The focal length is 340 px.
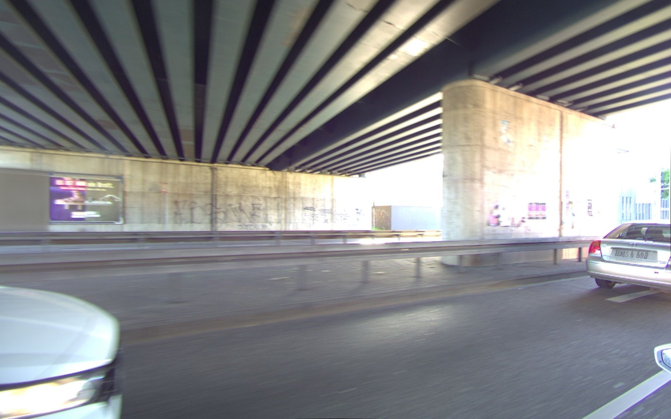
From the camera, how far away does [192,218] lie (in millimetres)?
23669

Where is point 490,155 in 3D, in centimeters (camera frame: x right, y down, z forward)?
(410, -148, 927)

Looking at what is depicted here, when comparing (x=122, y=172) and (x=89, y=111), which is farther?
(x=122, y=172)

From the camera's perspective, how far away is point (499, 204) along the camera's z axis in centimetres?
934

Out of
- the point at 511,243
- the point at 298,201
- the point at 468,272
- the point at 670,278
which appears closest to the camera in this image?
the point at 670,278

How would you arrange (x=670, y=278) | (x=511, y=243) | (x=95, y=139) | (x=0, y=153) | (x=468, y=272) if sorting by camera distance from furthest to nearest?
(x=95, y=139) > (x=0, y=153) > (x=511, y=243) > (x=468, y=272) > (x=670, y=278)

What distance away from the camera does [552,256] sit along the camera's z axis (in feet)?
32.6

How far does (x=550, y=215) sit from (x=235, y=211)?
2017 cm

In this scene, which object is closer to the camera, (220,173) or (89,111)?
(89,111)

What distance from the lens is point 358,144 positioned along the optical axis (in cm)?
2075

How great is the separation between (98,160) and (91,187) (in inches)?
66.0

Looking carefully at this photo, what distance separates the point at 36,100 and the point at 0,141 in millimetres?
8757

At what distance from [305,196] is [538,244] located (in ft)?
68.3

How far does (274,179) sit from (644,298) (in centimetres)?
2338

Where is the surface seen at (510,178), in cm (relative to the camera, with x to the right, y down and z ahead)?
(486, -91, 969)

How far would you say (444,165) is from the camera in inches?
365

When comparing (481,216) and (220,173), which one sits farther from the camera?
(220,173)

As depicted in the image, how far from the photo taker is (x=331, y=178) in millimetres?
29449

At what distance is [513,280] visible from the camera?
24.5 ft

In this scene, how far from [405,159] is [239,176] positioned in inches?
479

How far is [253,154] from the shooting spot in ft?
75.8

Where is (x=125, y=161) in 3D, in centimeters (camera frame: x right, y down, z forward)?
(-1337, -308, 2170)

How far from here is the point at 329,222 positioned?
2927 cm
